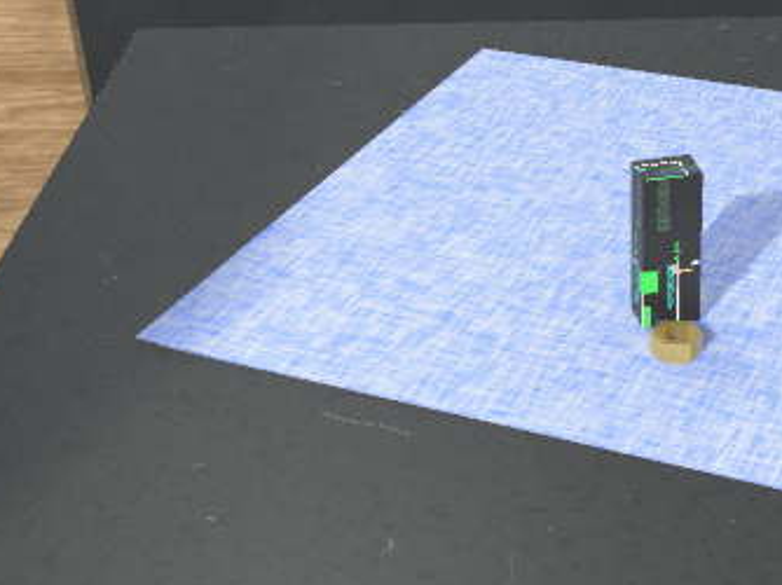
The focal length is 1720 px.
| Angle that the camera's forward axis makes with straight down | 61° |
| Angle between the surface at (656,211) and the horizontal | 90° |
